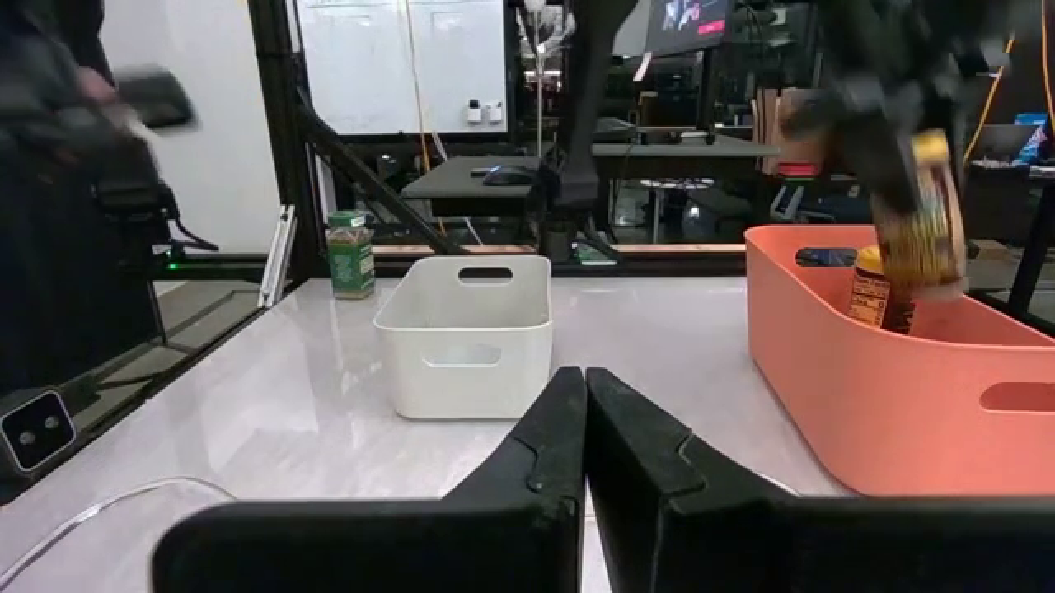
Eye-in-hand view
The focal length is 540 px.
Prompt: Suppose the yellow-lidded spice jar located at x=881, y=303 and the green-lidded spice jar located at x=350, y=247 traded spots. Would the yellow-lidded spice jar located at x=881, y=303 then be farther from the camera than the green-lidded spice jar located at x=350, y=247?
A. yes B. no
Response: A

Prompt: Swiping on a touchscreen showing this image from the green-lidded spice jar located at x=350, y=247 straight over to the yellow-lidded spice jar located at x=881, y=303, would the swipe go right or left?
A. right B. left
Response: A

Prompt: If this photo were printed across a two-page spread, which page would the green-lidded spice jar located at x=350, y=247 be on, left or right?
A. right B. left
Response: B

